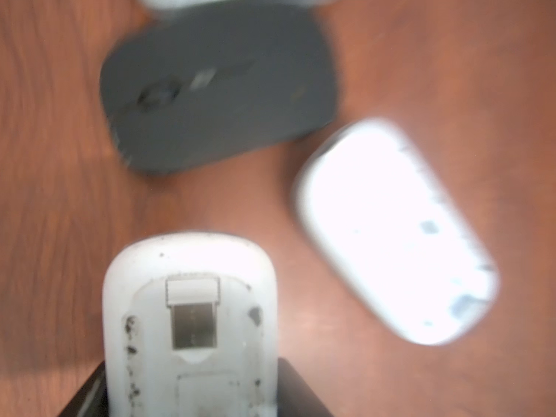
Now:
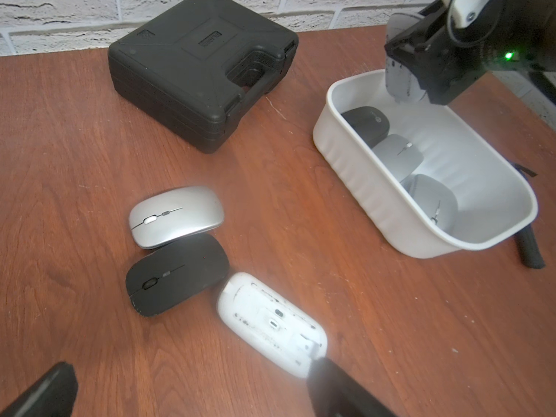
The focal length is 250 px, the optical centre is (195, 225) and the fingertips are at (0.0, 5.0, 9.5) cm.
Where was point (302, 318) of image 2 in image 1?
[474, 246]
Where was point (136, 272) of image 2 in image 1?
[126, 64]
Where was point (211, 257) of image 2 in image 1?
[309, 68]
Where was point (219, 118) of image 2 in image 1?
out of view
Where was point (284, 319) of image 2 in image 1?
[434, 242]
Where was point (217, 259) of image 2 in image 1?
[319, 77]
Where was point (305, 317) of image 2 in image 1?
[480, 246]
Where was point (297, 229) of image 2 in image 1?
[500, 54]
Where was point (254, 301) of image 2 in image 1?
[384, 192]
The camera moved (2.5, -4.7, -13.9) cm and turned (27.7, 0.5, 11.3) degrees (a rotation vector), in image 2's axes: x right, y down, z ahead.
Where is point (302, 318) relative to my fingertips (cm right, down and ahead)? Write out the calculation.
In image 1: (474, 246)
Lens distortion: small
Corrected for the turn = (474, 246) rotated by (-27.7, -0.5, -11.3) degrees = (511, 315)
Disparity in x = 511 - 302 = 209 px
Pixels from centre = 511 - 195 = 316 px
Depth = (focal length * move right - pixels from centre * move ahead) / disparity = (250 * 2.5 - 316 * (-13.9)) / 209 = (625 - (-4392.4)) / 209 = 5017.4 / 209 = 24.0 cm
Right of the camera ~ 10.2 cm
Down from the camera ~ 8.4 cm
Offset = (right, down, depth) - fingertips = (10.2, 8.4, 24.0) - (0.0, 5.0, 9.5) = (10.2, 3.4, 14.5) cm
Would closing now pinch that exact spot? no
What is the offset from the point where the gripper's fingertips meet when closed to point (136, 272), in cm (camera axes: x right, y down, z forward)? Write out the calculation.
In image 1: (126, 64)
Lens distortion: small, but non-square pixels can throw off triangulation
Estimated depth ~ 25.5 cm
Right of the camera ~ -6.0 cm
Down from the camera ~ 4.5 cm
Offset = (right, down, depth) - fingertips = (-6.0, 4.5, 25.5) - (0.0, 5.0, 9.5) = (-6.0, -0.5, 16.0) cm
Would closing now pinch that exact spot? no
